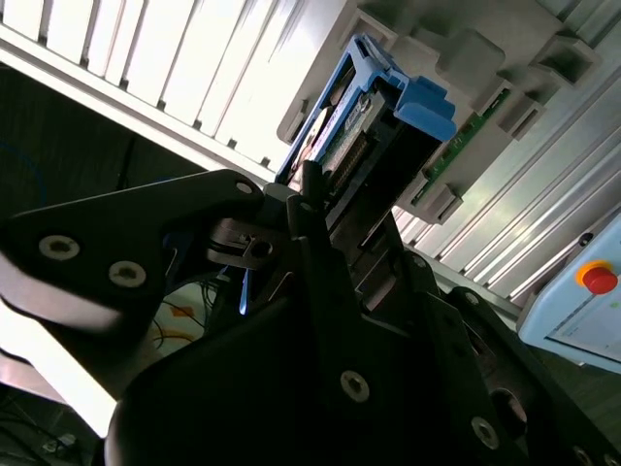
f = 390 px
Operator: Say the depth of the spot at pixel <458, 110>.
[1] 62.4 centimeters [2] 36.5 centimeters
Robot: 2
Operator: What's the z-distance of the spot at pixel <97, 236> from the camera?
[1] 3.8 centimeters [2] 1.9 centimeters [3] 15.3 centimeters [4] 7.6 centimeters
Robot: 4
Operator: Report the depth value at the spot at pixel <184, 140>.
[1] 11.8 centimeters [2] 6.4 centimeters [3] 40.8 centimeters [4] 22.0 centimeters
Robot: 3
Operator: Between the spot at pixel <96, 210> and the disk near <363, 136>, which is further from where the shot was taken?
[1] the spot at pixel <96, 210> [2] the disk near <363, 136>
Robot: 2
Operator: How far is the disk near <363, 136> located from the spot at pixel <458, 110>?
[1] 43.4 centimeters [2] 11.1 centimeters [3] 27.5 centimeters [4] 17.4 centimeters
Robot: 3
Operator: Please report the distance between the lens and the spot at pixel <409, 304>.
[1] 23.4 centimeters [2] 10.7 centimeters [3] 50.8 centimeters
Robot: 2
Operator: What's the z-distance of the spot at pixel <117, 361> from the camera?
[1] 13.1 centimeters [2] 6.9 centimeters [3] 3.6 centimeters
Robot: 2
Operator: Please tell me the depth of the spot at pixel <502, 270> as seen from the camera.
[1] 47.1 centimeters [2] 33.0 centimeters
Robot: 1
